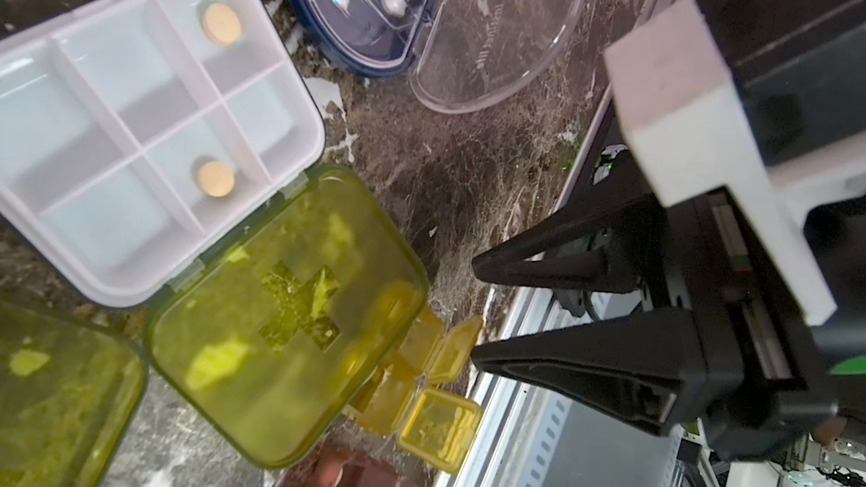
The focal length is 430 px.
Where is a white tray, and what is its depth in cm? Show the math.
Location: (78, 118)
Endpoints: (3, 214), (263, 6)
Size in the image = √((263 - 3)² + (214 - 6)²) = 333 px
Real size ≈ 9.4 cm
Distance = focal length × real size / size in the image = 430 × 9.4 / 333 = 12.1 cm
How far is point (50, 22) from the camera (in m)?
0.109
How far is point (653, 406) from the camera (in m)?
0.158
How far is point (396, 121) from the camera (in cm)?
20.8
